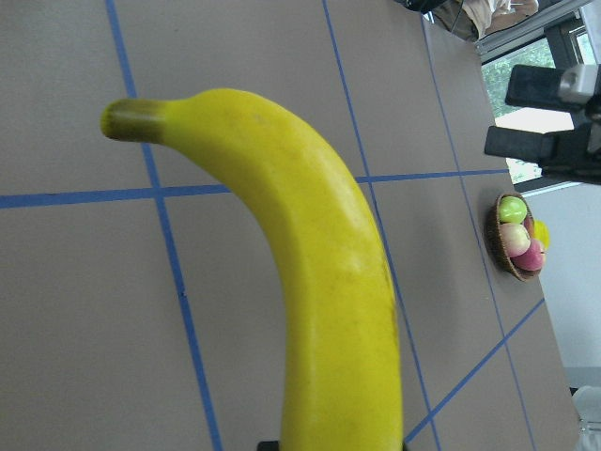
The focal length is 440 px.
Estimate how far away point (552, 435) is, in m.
1.105
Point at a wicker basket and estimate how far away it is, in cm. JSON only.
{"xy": [493, 225], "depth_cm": 107.4}
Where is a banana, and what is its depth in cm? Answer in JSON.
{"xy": [343, 406], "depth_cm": 11.9}
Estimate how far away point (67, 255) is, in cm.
35.9
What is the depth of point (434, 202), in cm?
89.6
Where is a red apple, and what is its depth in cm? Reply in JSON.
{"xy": [531, 260], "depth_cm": 109.5}
